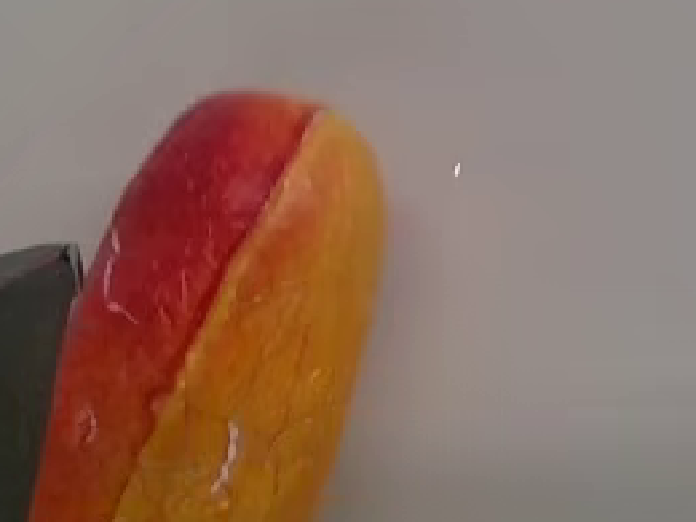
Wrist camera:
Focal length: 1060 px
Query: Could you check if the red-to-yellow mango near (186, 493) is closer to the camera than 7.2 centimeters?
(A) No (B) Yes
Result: (A) No
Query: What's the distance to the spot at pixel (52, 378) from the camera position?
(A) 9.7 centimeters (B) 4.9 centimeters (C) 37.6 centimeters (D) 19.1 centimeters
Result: (A) 9.7 centimeters
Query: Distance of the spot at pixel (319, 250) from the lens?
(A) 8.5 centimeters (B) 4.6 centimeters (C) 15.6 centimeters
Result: (C) 15.6 centimeters
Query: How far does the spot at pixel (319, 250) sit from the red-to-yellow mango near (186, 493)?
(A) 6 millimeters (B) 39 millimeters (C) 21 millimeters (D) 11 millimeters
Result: (B) 39 millimeters
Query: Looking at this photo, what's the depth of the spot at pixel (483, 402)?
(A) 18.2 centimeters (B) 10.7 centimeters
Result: (A) 18.2 centimeters
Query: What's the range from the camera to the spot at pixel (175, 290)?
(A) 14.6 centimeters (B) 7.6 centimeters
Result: (A) 14.6 centimeters
